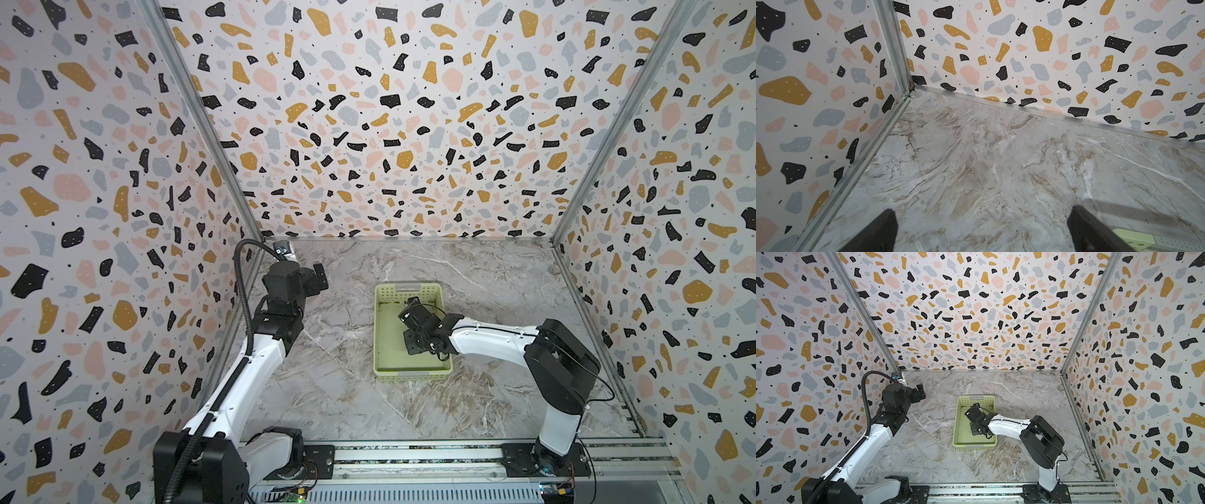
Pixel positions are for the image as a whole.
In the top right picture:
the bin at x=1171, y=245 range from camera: 24.8 cm.
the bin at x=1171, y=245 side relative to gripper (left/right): Right.
